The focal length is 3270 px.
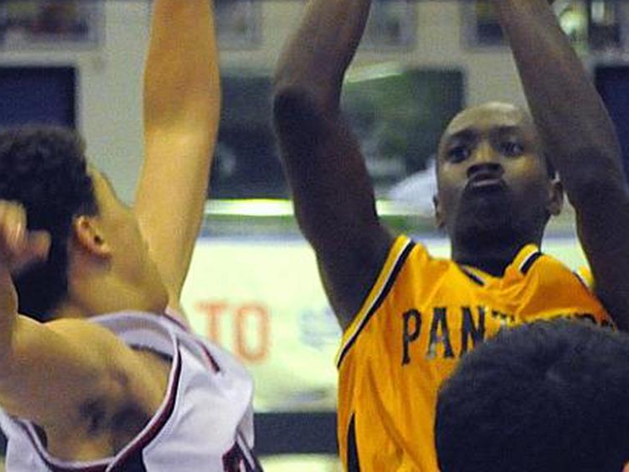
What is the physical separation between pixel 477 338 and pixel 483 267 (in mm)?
359

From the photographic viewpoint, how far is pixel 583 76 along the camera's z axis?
4986 mm

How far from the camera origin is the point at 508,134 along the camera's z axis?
541 centimetres

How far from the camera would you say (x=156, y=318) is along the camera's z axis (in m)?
4.08

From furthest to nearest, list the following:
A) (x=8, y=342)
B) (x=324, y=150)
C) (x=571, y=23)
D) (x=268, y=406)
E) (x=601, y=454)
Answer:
(x=571, y=23) → (x=268, y=406) → (x=324, y=150) → (x=8, y=342) → (x=601, y=454)

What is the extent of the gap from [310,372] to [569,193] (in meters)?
4.58

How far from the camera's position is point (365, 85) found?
1762cm

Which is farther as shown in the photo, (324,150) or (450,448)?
(324,150)

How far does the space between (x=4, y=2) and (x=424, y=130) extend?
2.34 meters

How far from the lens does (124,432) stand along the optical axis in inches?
150

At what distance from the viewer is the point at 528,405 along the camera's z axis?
270cm

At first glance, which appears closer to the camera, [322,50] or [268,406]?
[322,50]

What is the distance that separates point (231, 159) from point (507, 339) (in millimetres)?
14678

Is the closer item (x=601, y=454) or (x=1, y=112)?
(x=601, y=454)

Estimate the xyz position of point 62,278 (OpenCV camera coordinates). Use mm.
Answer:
(-302, 51, 3922)

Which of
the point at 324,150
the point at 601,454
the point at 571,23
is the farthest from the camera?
the point at 571,23

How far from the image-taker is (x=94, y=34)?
1781 cm

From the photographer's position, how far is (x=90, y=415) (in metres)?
3.76

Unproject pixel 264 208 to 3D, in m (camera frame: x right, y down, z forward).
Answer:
(-0.20, -0.11, 13.19)

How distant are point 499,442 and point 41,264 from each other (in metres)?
1.28

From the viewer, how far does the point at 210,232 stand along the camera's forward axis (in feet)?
35.6

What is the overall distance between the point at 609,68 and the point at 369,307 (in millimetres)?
13154

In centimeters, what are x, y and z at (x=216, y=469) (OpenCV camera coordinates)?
(-12, 28, 392)
